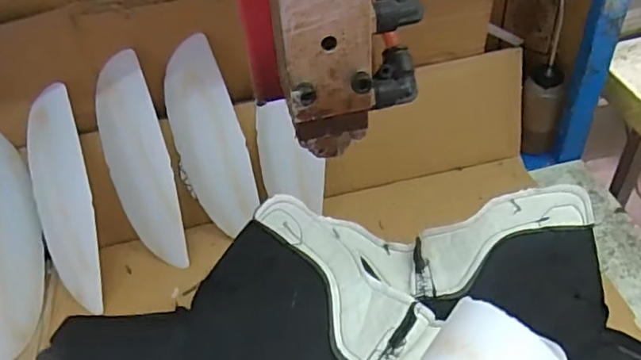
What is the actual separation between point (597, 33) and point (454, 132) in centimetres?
17.6

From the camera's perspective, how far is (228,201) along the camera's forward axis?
590mm

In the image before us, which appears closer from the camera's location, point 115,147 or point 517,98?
point 115,147

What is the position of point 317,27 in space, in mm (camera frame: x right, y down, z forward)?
(-1, -57, 210)

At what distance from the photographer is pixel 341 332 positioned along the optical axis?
14.27 inches

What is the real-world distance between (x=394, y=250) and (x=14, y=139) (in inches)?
15.02

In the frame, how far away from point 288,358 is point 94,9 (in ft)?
1.122

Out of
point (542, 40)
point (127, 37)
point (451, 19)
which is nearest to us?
point (127, 37)

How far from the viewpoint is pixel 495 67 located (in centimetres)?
61.1

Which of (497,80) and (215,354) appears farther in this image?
(497,80)

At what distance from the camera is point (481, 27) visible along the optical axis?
58.3cm

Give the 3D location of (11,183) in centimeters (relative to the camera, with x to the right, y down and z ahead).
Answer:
(-30.0, 0.3, 54.7)

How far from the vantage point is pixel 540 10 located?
0.618 m

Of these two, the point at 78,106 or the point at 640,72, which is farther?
the point at 640,72

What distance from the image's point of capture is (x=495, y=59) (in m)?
0.606

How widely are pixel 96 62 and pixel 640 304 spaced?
55.4cm

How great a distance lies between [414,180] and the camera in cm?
66.0

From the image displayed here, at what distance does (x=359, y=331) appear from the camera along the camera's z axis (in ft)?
1.185

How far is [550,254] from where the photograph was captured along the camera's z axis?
41.3cm

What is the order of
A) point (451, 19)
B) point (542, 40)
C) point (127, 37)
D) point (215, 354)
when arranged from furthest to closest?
point (542, 40), point (451, 19), point (127, 37), point (215, 354)

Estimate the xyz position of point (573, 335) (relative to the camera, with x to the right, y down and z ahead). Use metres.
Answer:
(0.176, 0.108, 0.392)

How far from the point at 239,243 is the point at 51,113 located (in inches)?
9.81

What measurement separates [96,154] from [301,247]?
284mm
